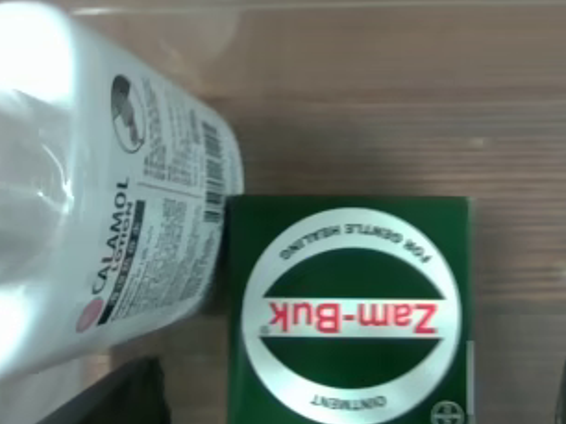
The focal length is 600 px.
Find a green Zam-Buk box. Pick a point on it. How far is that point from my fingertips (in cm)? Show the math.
Where the fingertips would meet: at (359, 388), depth ≈ 9.5 cm
Green Zam-Buk box: at (350, 265), depth ≈ 15.4 cm
Ahead = object depth − fingertip depth = 15.4 − 9.5 = 5.9 cm
Right of the fingertips ≈ -0.3 cm
Down from the fingertips ≈ -1.1 cm
Straight-line distance = √(ahead² + right² + down²) = √(5.9² + (-0.3)² + (-1.1)²) = 6.0 cm
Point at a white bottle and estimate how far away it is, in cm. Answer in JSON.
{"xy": [24, 180], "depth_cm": 8.2}
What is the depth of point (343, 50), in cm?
19.4
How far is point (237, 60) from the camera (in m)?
0.194
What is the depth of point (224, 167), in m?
0.155
